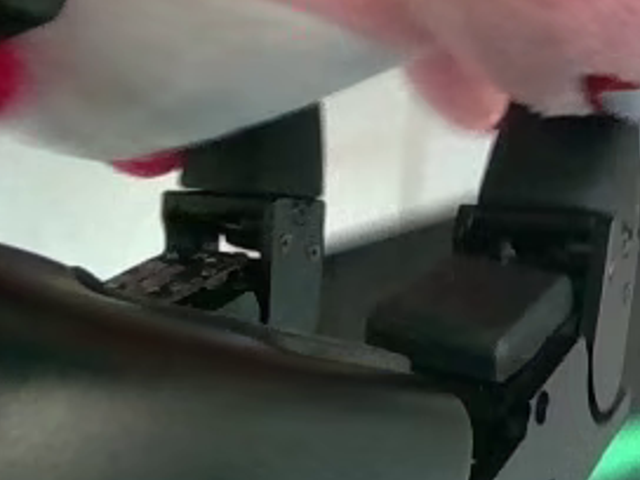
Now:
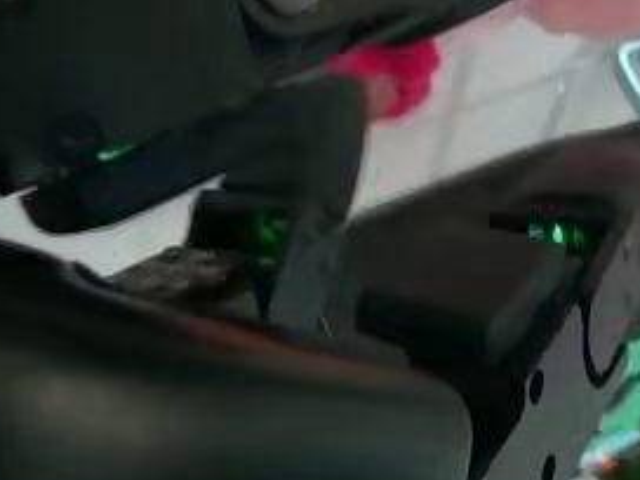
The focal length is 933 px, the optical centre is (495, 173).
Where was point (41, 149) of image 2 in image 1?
on the gripper
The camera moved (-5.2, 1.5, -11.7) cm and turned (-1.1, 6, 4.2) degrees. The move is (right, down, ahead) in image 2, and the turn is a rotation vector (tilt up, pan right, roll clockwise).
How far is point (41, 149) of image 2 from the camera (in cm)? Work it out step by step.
Match in image 1: it moves with the camera, so can't triangulate
Depth ≈ 7.3 cm
